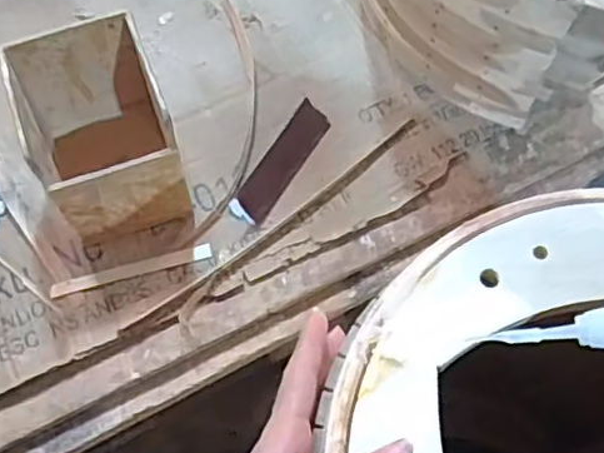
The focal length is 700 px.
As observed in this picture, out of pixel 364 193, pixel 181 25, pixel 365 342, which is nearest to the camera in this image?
pixel 365 342

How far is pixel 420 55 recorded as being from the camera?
67.3cm

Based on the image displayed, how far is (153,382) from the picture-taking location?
1.919 feet

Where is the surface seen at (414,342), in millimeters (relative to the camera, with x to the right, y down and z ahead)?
(56, 57, 349)

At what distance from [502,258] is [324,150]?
1.046 feet

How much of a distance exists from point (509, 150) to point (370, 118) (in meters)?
0.137

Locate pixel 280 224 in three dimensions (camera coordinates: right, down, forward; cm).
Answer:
(-1.9, -0.2, 63.4)

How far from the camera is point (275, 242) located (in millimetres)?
627

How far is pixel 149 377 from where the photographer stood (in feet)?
1.916

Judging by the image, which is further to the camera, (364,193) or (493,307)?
(364,193)

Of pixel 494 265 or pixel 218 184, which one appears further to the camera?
pixel 218 184

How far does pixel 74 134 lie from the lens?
2.072ft

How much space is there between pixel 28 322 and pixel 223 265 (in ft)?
0.558

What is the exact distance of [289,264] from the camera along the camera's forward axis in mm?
625

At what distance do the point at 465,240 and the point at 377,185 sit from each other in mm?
285

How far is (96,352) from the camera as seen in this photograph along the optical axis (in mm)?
581

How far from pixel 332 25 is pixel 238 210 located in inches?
9.15

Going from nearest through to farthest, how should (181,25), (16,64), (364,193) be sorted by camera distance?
(16,64)
(364,193)
(181,25)

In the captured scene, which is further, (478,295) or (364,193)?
(364,193)

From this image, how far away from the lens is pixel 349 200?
646mm

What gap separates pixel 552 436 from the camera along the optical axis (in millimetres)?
769

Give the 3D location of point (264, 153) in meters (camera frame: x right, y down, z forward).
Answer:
(-0.035, -0.069, 0.660)

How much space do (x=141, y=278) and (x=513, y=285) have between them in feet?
1.144
